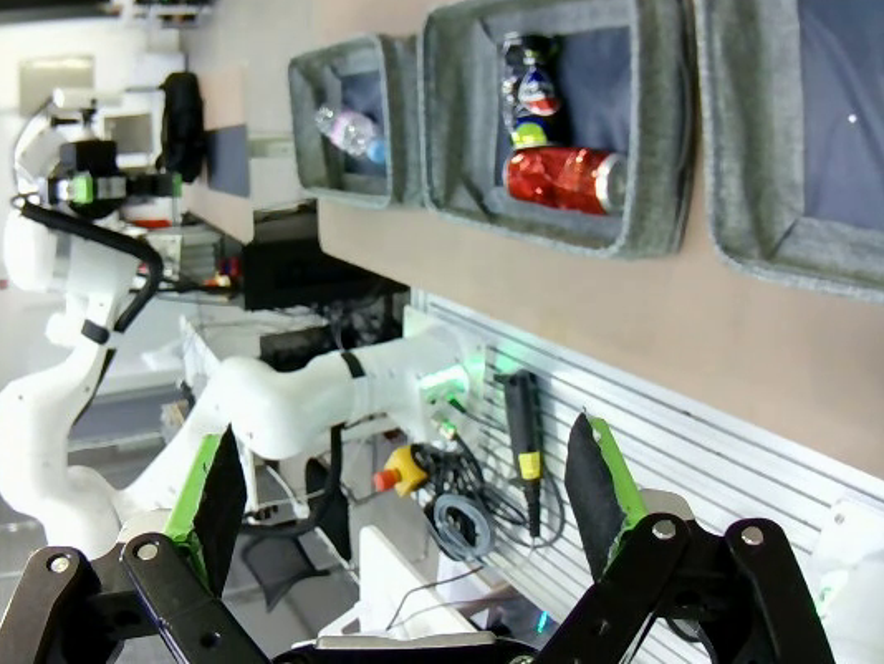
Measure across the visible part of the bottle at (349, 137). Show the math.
True span ≈ 5.8 cm
Opposite edges: (345, 151), (358, 113)
Span in pixels = √((358 − 345)² + (151 − 113)²) = 40 px
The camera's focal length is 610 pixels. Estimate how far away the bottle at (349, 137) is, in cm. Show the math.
Distance = focal length × true span / span in pixels = 610 × 5.8 / 40 = 88.5 cm
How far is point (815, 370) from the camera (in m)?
0.35
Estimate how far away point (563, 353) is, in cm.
78.7
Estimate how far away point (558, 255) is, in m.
0.59
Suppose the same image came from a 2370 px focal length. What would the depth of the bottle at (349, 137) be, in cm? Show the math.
Distance = focal length × true span / span in pixels = 2370 × 5.8 / 40 = 343.6 cm
